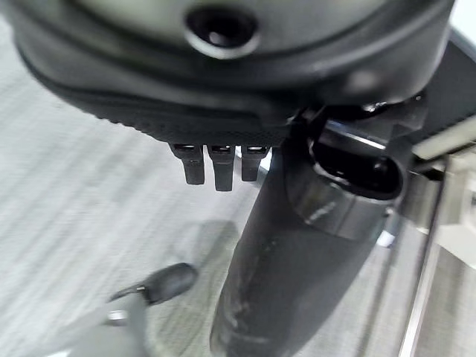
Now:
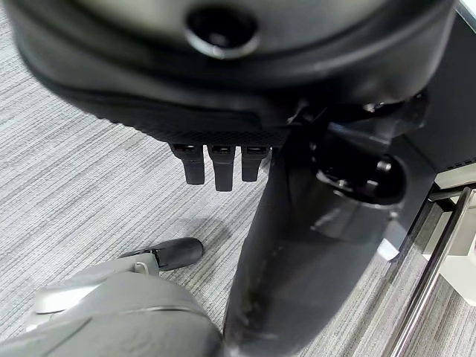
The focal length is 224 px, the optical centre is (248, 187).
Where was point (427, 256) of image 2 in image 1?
[423, 230]
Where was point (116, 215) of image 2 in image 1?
[98, 256]
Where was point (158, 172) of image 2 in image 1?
[135, 203]
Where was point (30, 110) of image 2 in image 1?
out of view
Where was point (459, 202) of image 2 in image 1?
[444, 172]
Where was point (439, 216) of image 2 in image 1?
[428, 188]
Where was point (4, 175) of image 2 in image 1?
out of view
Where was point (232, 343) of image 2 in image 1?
on the gripper
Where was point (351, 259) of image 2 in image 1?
on the gripper
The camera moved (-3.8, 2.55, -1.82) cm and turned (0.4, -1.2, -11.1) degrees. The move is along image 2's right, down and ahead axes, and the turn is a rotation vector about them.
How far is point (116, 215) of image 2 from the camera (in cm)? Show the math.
In image 1: (98, 256)
Lens distortion: small
Without the rotation = (98, 256) rotated by (-0.4, 1.2, 11.1) degrees = (94, 227)
Parallax in x = 94 - 116 = -22 px
Pixels from centre = 94 - 248 = -154 px
Depth = (focal length * move right - pixels from centre * move ahead) / parallax = (224 * (-3.8) - (-154) * (-1.82)) / (-22) = (-851.2 - 280.28) / (-22) = -1131.48 / (-22) = 51.4 cm
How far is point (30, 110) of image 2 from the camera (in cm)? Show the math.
In image 1: out of view, so can't triangulate
Estimated depth ~ 52.4 cm
